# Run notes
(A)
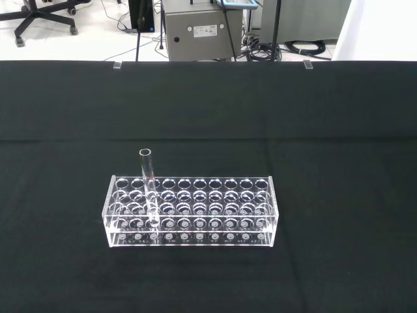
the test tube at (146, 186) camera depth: 57.8cm.
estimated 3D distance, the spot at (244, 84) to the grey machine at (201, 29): 117.3cm.
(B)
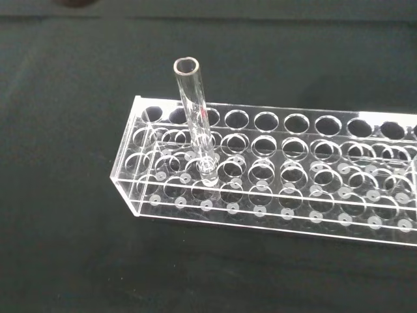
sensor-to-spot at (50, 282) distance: 33.9cm.
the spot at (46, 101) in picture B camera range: 44.7cm.
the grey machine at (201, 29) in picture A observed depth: 204.6cm.
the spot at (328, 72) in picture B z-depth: 43.2cm.
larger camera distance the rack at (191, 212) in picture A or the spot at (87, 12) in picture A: The spot at (87, 12) in picture A.
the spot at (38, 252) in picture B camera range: 35.4cm.
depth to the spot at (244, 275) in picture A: 57.2cm.
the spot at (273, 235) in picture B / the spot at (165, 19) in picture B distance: 31.0cm.
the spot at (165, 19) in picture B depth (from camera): 50.2cm.
